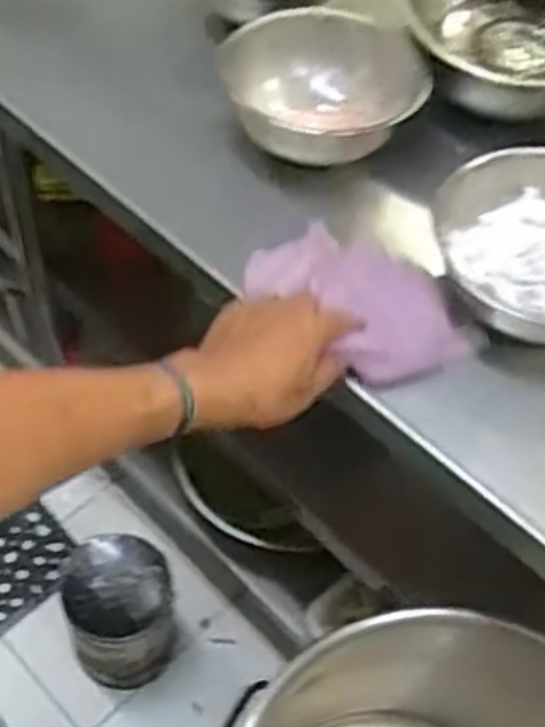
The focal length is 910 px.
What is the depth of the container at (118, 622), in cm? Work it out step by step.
Edge pixels: (118, 534), (118, 691)
True size ≈ 22.8 cm
Size in the image = 691 - 534 = 157 px
Distance from the camera = focal length * true size / size in the image = 910 * 22.8 / 157 = 132.2 cm
